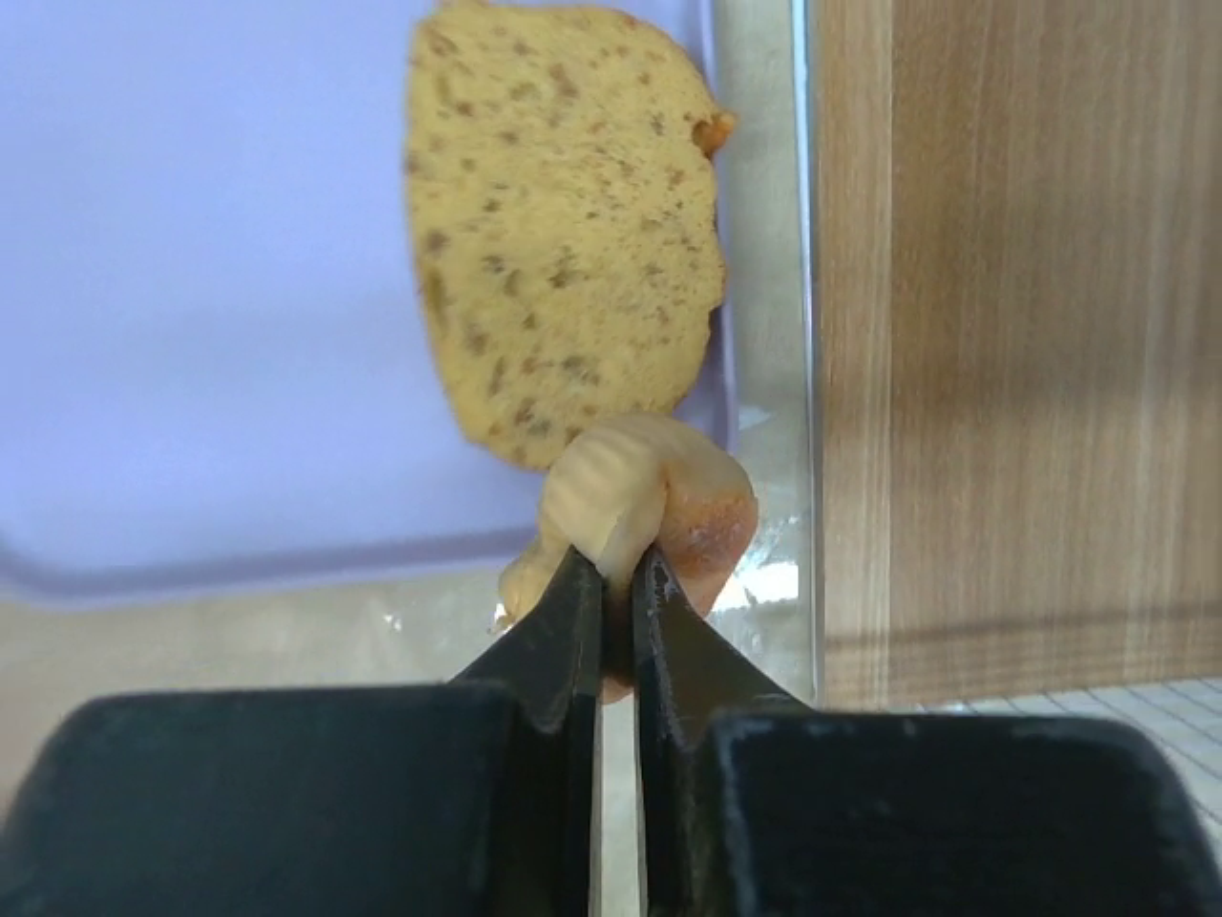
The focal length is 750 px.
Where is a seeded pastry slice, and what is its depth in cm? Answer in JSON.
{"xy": [566, 230], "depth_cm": 18.5}
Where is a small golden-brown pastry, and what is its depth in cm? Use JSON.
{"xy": [659, 493], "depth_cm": 13.7}
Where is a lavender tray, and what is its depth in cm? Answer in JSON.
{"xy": [191, 287], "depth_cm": 20.1}
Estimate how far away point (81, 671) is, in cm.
22.2
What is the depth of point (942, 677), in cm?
22.9
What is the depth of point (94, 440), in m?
0.207
